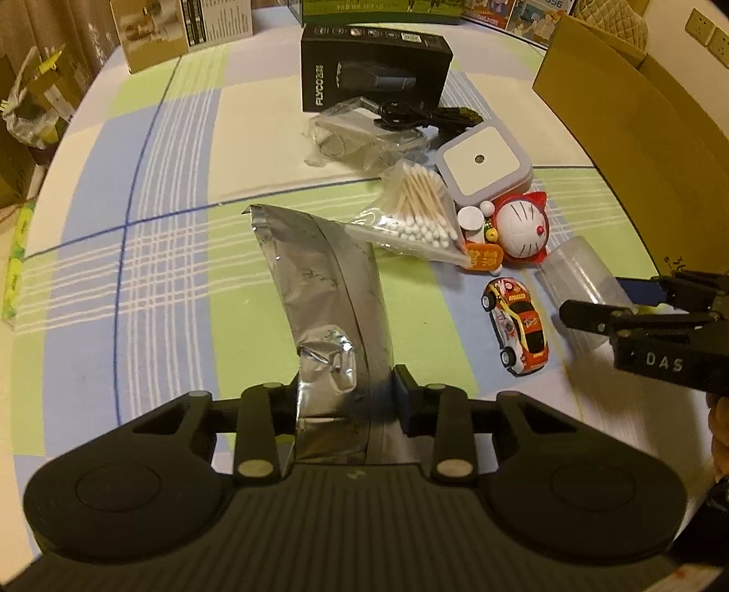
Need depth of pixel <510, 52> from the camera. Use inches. 16 in
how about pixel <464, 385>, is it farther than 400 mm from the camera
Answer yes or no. No
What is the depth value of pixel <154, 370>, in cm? 18 cm
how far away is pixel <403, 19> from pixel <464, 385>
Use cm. 54 cm
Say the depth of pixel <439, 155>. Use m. 0.25 m
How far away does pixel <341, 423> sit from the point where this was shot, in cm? 11 cm
